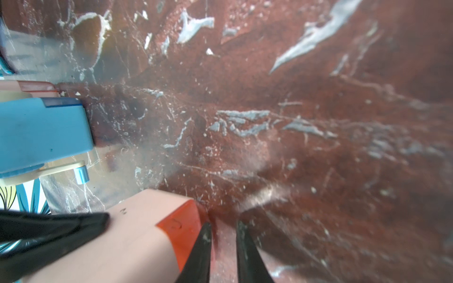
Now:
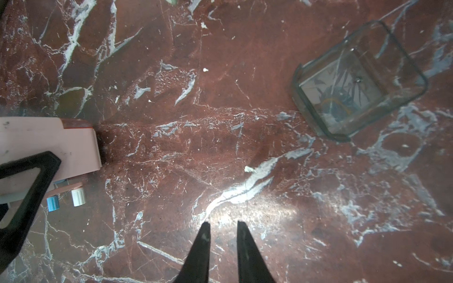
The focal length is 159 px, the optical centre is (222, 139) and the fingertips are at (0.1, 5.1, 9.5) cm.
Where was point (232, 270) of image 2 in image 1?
out of view
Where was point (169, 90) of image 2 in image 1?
[263, 28]
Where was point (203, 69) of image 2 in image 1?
out of view
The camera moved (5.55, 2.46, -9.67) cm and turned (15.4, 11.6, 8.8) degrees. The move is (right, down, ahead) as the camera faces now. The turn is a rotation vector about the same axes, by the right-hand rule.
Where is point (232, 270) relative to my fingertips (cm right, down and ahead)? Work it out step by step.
Match in image 1: out of view, so can't triangulate
Depth ≈ 16.2 cm
Right of the camera ≈ 1.0 cm
Down from the camera ≈ 12.5 cm
Offset = (right, down, depth) − fingertips = (1.0, 12.5, 16.2) − (0.1, 5.1, 9.5) = (0.9, 7.4, 6.7) cm
Would the fingertips close on that exact spot? no
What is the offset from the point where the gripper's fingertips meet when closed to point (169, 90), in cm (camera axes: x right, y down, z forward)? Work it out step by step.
Match in image 1: (263, 28)
Lens distortion: small
With the camera's turn undone = (263, 28) rotated by (-15.4, -11.6, -8.8) degrees = (215, 82)
Parallax in x = 215 − 169 = 46 px
Pixels from centre = 215 − 222 = -7 px
Depth = (focal length × move right − pixels from centre × move ahead) ÷ parallax = (159 × 5.55 − (-7) × (-9.67)) ÷ 46 = (882.45 − 67.69) ÷ 46 = 814.76 ÷ 46 = 17.7 cm
Right of the camera ≈ -5.9 cm
Down from the camera ≈ -5.0 cm
Offset = (right, down, depth) − fingertips = (-5.9, -5.0, 17.7) − (0.1, 5.1, 9.5) = (-6.0, -10.1, 8.2) cm
Would the fingertips close on that exact spot? no
